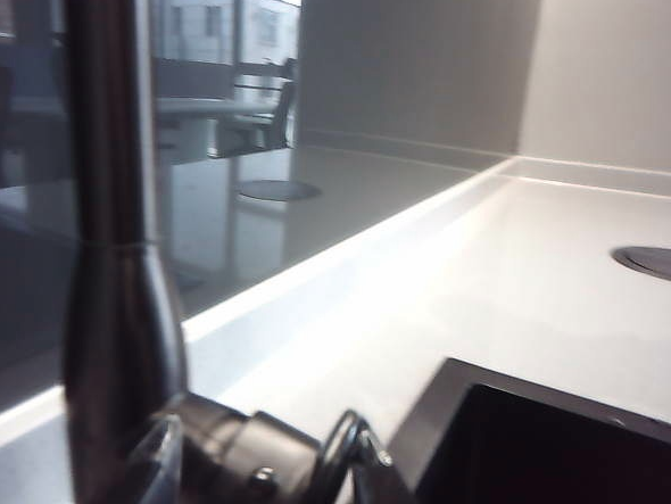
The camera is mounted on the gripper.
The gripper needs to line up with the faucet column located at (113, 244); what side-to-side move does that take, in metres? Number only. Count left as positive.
+0.053
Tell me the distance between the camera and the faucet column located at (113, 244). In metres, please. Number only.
0.158
